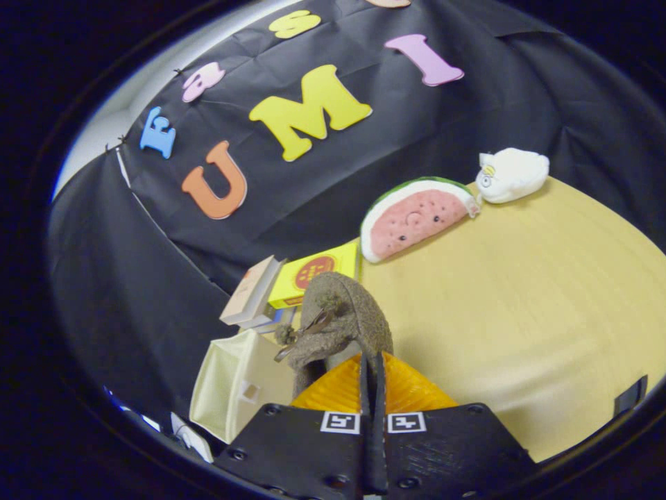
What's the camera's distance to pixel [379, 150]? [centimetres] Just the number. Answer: 67.1
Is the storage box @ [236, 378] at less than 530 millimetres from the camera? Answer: Yes
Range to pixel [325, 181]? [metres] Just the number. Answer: 0.767
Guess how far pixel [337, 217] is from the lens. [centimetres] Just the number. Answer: 84.2
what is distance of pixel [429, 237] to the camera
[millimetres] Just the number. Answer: 531
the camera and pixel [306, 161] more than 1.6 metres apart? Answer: No
